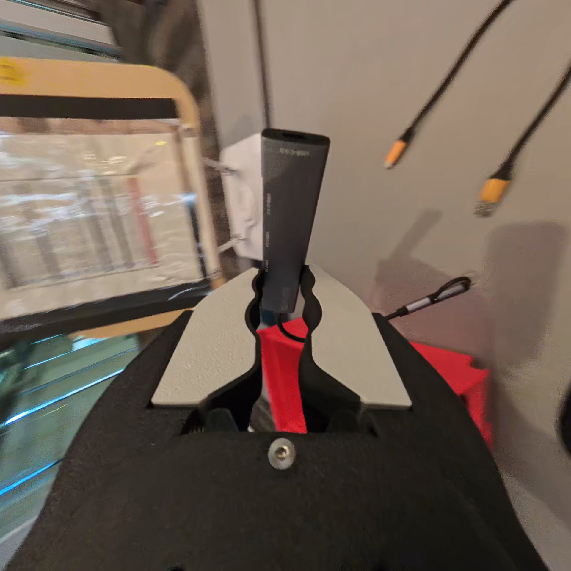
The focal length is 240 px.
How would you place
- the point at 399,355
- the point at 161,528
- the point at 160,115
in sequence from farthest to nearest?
the point at 160,115 > the point at 399,355 > the point at 161,528

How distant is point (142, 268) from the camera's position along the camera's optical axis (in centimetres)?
35.1

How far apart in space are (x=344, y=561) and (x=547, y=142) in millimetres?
276

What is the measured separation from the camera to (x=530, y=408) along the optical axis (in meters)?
0.23

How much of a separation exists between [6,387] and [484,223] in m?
7.08

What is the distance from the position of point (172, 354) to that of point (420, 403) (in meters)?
0.07

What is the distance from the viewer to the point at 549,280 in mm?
197

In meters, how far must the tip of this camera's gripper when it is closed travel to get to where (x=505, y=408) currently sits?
0.28

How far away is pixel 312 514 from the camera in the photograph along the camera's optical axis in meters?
0.04

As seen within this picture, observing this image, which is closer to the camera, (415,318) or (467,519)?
(467,519)

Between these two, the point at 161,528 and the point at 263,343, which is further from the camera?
the point at 263,343

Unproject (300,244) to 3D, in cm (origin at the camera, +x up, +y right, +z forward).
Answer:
(1.9, 0.7, 11.0)

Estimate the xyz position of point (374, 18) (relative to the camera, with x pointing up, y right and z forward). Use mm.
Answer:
(265, 88, 237)

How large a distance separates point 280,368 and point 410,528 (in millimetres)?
414

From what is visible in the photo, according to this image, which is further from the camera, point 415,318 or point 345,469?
point 415,318

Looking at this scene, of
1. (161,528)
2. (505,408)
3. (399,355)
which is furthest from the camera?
(505,408)

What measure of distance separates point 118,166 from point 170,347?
33.9cm

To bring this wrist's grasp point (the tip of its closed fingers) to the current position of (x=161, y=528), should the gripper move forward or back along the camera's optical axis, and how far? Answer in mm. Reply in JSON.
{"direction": "back", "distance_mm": 104}

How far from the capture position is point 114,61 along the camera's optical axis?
297.5 centimetres

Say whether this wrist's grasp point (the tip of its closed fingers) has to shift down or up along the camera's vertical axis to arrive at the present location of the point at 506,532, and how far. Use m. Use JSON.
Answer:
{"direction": "down", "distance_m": 0.053}

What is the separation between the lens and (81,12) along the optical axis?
9.859ft

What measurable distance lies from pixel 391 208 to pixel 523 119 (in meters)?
0.12

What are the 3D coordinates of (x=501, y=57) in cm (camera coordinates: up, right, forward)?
(17.4, 16.5, 18.3)

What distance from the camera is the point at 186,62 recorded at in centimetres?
184.8

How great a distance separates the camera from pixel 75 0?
2917 millimetres

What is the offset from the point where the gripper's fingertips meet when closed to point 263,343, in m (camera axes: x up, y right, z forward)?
(-0.108, -0.037, 0.268)

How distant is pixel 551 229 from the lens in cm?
18.8
